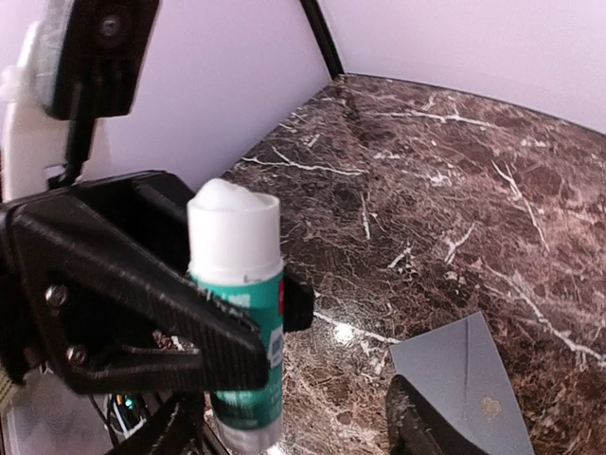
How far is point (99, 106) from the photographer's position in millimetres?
90

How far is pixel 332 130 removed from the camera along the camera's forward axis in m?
0.618

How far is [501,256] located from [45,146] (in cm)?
42.3

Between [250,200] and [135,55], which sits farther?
[135,55]

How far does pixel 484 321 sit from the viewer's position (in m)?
0.298

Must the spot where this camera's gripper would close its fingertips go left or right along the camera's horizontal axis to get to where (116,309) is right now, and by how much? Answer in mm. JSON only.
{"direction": "left", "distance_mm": 58}

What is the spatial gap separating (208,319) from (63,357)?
0.197ft

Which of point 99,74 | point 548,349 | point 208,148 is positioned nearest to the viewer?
point 99,74

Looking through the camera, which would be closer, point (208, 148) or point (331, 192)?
point (331, 192)

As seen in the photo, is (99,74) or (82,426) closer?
(99,74)

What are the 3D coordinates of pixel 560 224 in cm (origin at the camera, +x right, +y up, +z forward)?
(34.1, 0.5, 32.0)

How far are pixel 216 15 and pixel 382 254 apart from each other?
21.99 inches

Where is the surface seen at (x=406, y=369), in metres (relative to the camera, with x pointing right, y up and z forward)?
(0.117, -0.147, 0.304)

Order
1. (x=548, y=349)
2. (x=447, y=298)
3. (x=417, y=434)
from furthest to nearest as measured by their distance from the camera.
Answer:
(x=447, y=298) → (x=548, y=349) → (x=417, y=434)

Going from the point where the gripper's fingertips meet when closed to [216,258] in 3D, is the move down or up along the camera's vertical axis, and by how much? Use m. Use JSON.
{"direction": "up", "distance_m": 0.045}

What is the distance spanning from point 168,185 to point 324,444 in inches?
12.03

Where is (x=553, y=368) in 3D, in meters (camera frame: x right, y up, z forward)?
(0.264, -0.143, 0.236)

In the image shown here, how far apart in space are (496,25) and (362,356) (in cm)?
56.8

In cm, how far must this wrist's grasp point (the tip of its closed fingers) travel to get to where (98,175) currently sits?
11.6

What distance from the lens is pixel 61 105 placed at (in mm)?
77

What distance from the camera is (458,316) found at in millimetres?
318

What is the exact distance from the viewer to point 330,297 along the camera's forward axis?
15.67 inches

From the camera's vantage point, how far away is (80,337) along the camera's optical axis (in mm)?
81

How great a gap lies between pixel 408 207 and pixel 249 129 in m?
0.424

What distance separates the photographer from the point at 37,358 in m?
0.081

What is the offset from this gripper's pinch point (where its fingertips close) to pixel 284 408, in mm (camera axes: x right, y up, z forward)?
(-11, -151, 235)

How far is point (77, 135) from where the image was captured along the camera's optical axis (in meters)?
0.095
